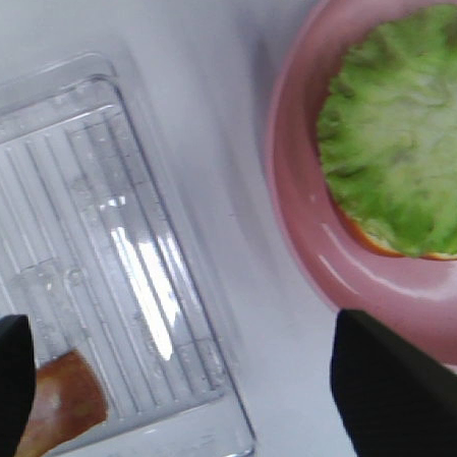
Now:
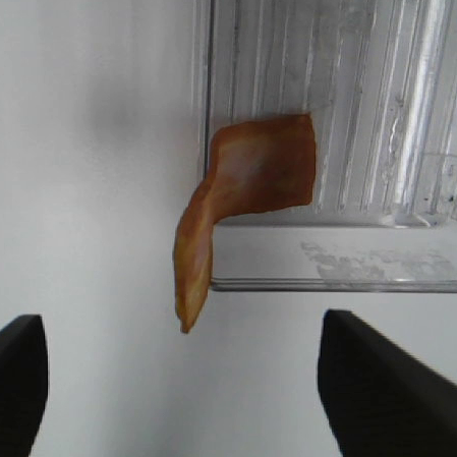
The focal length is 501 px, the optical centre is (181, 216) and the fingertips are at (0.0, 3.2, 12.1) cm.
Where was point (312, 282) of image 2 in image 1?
out of view
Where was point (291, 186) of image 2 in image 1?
[85, 410]
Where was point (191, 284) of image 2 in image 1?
out of view
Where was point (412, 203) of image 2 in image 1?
[194, 385]
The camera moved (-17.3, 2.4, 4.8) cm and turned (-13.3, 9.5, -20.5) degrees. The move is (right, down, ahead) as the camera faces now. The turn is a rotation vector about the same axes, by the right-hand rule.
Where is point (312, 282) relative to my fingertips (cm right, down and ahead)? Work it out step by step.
In image 1: out of view, so can't triangulate
Depth ≈ 20.3 cm
Right of the camera = (x − centre x) × depth ÷ focal length = (312 − 181) × 20.3 ÷ 501 = 5.3 cm
Down from the camera = (y − centre y) × depth ÷ focal length = (282 − 216) × 20.3 ÷ 501 = 2.7 cm
Offset = (right, down, depth) − fingertips = (5.3, 2.7, 20.3) − (0.0, 3.2, 12.1) = (5.3, -0.5, 8.2) cm
Between the fingers? no
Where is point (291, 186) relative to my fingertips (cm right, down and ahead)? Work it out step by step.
In image 1: (85, 410)
Lens distortion: small
Corrected for the turn = (85, 410) rotated by (13.3, -9.5, 20.5) degrees = (-39, 234)
Disparity in x = -39 − 291 = -330 px
Pixels from centre = -39 − 181 = -220 px
Depth = (focal length × move right − pixels from centre × move ahead) ÷ disparity = (501 × (-17.3) − (-220) × 4.8) ÷ (-330) = (-8667.3 − (-1056)) ÷ (-330) = -7611.3 ÷ (-330) = 23.1 cm
Right of the camera = (x − centre x) × depth ÷ focal length = (291 − 181) × 23.1 ÷ 501 = 5.1 cm
Down from the camera = (y − centre y) × depth ÷ focal length = (186 − 216) × 23.1 ÷ 501 = -1.4 cm
Offset = (right, down, depth) − fingertips = (5.1, -1.4, 23.1) − (0.0, 3.2, 12.1) = (5.1, -4.6, 11.0) cm
Between the fingers? no
